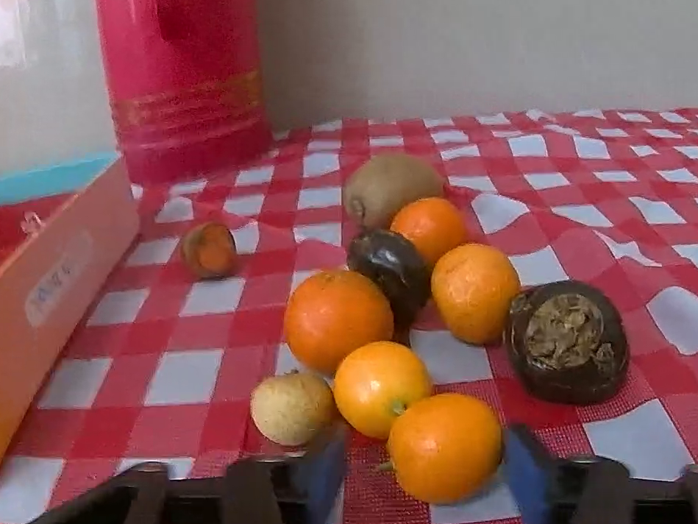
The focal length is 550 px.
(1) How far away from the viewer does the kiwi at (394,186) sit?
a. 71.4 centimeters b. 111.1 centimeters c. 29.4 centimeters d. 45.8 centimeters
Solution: c
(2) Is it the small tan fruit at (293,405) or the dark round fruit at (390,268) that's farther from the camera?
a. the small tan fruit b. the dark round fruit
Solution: b
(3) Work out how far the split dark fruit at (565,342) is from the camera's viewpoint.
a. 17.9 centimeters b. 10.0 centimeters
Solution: a
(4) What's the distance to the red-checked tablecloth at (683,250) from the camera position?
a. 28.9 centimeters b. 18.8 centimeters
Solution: a
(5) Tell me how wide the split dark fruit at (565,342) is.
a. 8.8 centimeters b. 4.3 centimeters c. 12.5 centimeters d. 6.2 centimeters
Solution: b
